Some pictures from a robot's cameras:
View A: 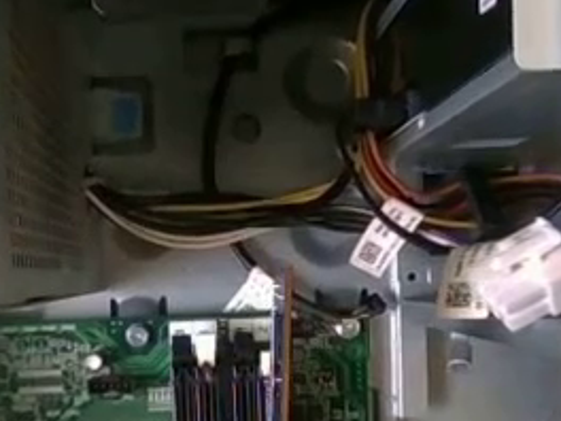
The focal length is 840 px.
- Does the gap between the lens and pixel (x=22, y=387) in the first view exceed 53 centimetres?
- No
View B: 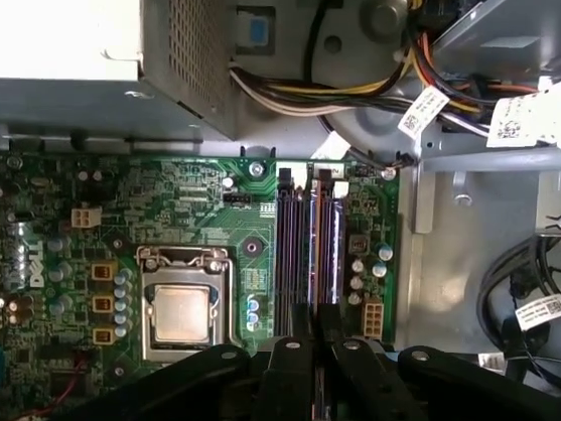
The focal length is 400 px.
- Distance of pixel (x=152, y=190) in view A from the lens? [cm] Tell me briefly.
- 29.5 centimetres from the camera.
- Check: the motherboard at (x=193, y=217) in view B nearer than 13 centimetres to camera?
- No
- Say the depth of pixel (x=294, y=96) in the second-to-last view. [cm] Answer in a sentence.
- The camera is 30.5 centimetres from pixel (x=294, y=96) in the second-to-last view.
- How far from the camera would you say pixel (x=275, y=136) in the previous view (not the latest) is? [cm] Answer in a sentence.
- That's 30.2 centimetres.
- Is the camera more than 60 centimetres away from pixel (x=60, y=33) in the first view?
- No
